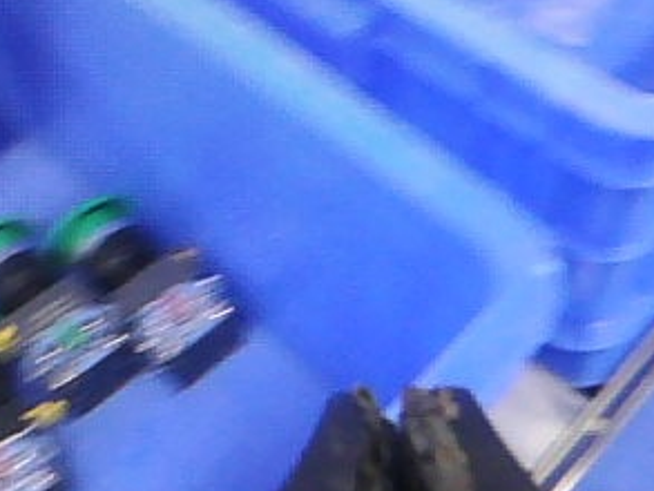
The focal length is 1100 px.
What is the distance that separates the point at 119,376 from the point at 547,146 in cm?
19.0

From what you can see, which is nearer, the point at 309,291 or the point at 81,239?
the point at 309,291

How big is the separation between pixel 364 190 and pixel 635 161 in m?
0.078

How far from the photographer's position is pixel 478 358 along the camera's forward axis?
0.855ft

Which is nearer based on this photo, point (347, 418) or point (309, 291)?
point (347, 418)

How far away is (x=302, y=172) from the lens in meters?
0.326

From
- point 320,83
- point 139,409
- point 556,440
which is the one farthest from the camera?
point 139,409

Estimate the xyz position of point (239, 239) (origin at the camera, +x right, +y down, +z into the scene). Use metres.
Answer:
(-0.031, -0.002, 0.395)

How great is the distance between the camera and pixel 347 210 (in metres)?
0.320

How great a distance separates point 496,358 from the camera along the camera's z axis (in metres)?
0.262

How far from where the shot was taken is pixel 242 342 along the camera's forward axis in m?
0.435

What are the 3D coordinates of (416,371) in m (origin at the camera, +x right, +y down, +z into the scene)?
(0.029, 0.041, 0.356)

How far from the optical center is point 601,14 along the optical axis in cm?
53.5

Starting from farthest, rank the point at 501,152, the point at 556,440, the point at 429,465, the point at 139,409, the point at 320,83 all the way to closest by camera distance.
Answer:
the point at 139,409, the point at 556,440, the point at 501,152, the point at 320,83, the point at 429,465

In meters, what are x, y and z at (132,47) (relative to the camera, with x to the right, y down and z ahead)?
(-0.062, -0.064, 0.358)

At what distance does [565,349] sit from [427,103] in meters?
0.111

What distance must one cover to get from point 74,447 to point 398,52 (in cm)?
19.1

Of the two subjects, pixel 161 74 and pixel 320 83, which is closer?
pixel 320 83

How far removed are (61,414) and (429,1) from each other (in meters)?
0.203

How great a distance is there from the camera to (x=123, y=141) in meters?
0.414

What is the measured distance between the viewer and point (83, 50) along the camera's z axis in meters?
0.387

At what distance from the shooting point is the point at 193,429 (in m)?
0.420

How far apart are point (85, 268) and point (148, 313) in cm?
3.4
